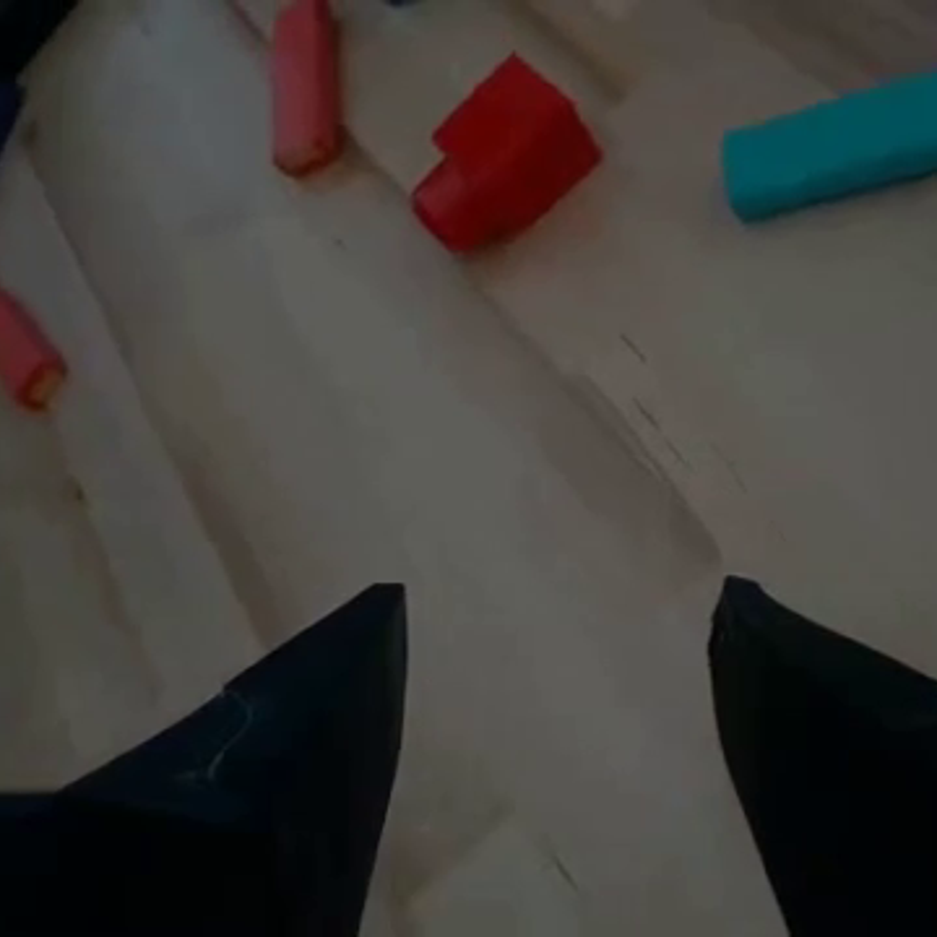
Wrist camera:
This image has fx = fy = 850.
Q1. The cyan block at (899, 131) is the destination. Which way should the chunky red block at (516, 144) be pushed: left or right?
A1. Right

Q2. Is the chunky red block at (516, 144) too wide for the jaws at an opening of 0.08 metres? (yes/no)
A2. No

